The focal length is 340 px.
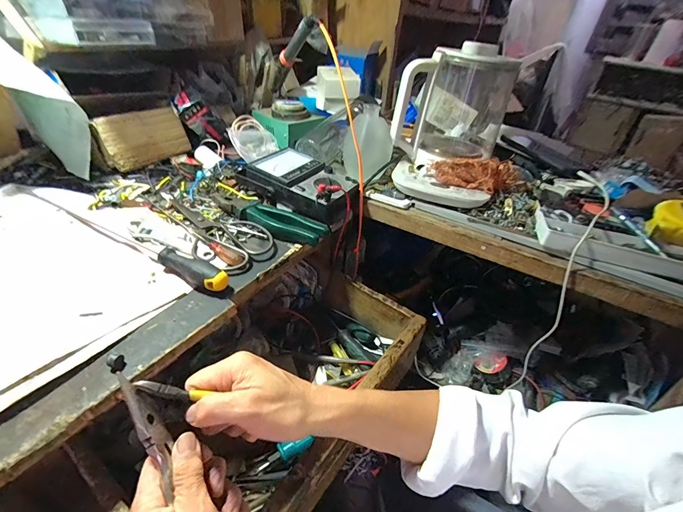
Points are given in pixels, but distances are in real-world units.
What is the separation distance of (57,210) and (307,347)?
413mm

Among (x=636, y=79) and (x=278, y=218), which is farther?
(x=636, y=79)

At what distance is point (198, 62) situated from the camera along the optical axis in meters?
0.684

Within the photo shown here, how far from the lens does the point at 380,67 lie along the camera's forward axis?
99.4cm

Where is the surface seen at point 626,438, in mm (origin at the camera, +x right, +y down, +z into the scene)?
(227, 146, 270)

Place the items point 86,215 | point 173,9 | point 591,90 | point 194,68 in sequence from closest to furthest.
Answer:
point 86,215 → point 173,9 → point 194,68 → point 591,90

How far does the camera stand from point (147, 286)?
1.309ft

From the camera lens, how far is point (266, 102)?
747mm

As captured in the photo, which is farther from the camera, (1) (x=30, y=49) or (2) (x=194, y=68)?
(2) (x=194, y=68)

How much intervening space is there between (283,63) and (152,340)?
1.668ft

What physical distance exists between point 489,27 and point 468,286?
1.137 meters

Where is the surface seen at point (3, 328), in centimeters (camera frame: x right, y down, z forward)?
(-33.9, 7.2, 34.0)

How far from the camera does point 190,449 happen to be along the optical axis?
0.277 meters

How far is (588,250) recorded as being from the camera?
45.8 cm

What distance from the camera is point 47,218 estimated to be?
1.523 ft

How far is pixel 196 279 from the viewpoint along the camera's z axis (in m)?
0.397

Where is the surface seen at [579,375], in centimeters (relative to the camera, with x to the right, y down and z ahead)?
(47.3, 23.7, 67.1)

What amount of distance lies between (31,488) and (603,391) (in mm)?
854

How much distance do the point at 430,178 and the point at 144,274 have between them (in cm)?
45.5

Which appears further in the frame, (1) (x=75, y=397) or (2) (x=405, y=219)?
(2) (x=405, y=219)

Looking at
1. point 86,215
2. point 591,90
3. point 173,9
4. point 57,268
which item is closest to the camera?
point 57,268

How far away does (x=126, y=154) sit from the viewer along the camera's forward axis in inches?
22.33

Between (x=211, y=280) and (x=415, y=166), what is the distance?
41.6 centimetres
